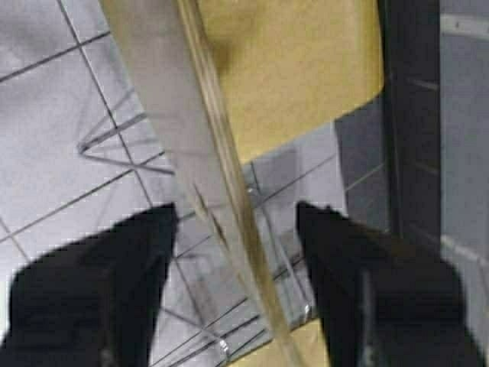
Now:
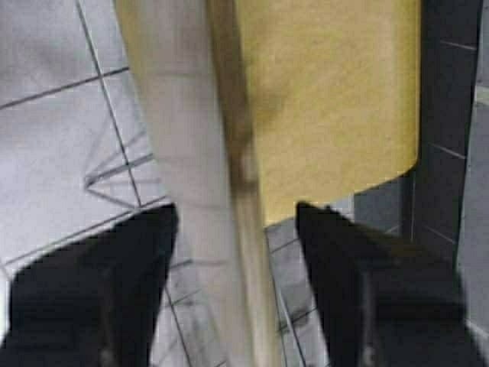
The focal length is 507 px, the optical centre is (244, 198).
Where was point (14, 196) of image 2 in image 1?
[13, 169]
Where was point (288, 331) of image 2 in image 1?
[288, 275]
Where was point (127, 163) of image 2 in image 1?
[116, 127]
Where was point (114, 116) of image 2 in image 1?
[97, 82]
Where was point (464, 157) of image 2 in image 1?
[438, 87]
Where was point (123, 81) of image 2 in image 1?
[101, 48]
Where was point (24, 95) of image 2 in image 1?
[10, 71]
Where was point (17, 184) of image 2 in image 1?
[15, 157]
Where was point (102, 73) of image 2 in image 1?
[80, 42]
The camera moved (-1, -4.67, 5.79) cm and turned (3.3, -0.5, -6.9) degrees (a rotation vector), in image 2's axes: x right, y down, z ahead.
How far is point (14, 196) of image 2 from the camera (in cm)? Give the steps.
Same point in image 1: (13, 169)
Lens distortion: small
Without the rotation = (13, 169) rotated by (-3.3, 0.5, 6.9) degrees = (22, 171)
Disparity in y = 171 − 196 = -25 px
Pixels from centre = 171 − 198 = -27 px
Depth = (focal length × move down − pixels from centre × move ahead) ÷ disparity = (507 × (-4.67) − (-27) × 5.79) ÷ (-25) = (-2367.69 − (-156.33)) ÷ (-25) = -2211.36 ÷ (-25) = 88.5 cm
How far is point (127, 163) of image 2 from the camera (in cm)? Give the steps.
Same point in image 1: (116, 127)
Lens distortion: small
Without the rotation = (116, 127) rotated by (-3.3, 0.5, 6.9) degrees = (129, 142)
Disparity in y = 142 − 163 = -21 px
Pixels from centre = 142 − 198 = -56 px
Depth = (focal length × move down − pixels from centre × move ahead) ÷ disparity = (507 × (-4.67) − (-56) × 5.79) ÷ (-21) = (-2367.69 − (-324.24)) ÷ (-21) = -2043.45 ÷ (-21) = 97.3 cm
